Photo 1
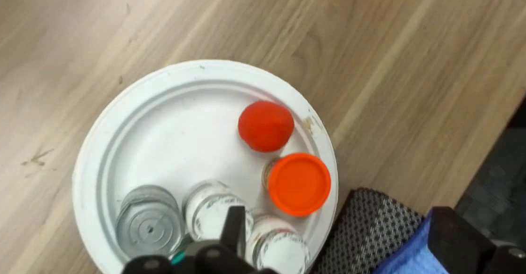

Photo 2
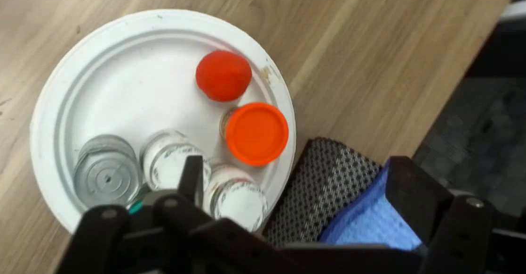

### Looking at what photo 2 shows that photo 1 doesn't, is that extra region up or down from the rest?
Down.

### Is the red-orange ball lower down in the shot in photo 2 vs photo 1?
No.

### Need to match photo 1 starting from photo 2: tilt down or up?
Up.

